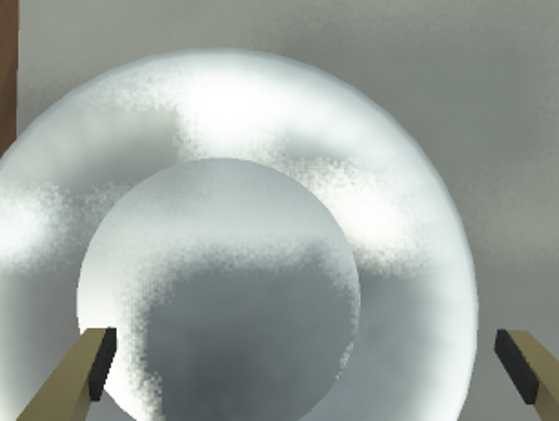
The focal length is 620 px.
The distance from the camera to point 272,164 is 23.7 cm.
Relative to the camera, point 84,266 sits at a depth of 22.3 cm.
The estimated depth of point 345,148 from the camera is 23.4 cm.
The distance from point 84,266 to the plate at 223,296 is 5.1 cm.
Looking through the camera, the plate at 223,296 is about 22.8 cm away.
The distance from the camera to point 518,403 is 23.9 cm.
